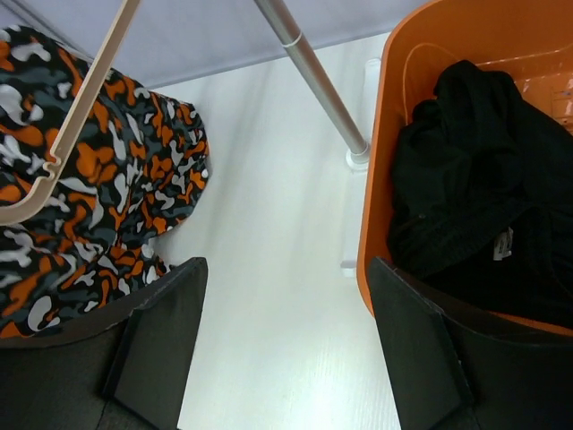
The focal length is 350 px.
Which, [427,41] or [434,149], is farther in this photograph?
[427,41]

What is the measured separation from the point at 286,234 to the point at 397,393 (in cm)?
45.3

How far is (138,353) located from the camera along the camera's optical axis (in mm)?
83

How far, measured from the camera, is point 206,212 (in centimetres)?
66.0

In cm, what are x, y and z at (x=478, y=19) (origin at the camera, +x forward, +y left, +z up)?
(40.0, -21.8, 23.1)

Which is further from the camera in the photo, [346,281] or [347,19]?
[347,19]

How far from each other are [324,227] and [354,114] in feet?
0.67

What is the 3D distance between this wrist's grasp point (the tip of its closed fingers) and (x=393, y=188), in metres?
0.26

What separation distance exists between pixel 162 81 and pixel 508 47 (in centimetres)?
78.7

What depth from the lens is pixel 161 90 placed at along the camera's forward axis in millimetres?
895

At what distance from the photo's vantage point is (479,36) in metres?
0.42

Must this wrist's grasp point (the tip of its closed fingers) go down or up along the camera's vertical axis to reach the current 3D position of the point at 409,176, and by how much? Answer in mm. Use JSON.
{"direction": "up", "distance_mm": 60}

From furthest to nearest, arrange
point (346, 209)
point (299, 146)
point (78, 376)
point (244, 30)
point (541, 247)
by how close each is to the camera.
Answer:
point (244, 30)
point (299, 146)
point (346, 209)
point (541, 247)
point (78, 376)

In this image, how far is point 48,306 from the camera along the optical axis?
0.44 meters

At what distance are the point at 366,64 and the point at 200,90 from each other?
15.77 inches

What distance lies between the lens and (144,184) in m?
0.60

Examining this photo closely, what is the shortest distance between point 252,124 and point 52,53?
341 millimetres

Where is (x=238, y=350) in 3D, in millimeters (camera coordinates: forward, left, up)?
(524, 77, -197)

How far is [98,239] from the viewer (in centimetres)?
50.9

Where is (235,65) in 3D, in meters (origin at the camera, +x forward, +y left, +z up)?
(0.798, 0.124, 0.350)

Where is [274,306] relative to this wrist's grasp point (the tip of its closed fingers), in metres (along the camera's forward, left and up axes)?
(0.376, 0.022, -0.112)

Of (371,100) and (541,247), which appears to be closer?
(541,247)

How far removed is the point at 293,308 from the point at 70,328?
45.1 cm

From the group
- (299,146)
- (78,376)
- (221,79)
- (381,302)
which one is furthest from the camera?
(221,79)

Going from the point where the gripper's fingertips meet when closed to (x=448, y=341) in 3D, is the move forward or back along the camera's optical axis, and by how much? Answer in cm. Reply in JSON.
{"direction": "back", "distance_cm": 7.4}

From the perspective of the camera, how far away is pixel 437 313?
8.4 cm

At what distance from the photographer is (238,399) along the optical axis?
0.50 meters
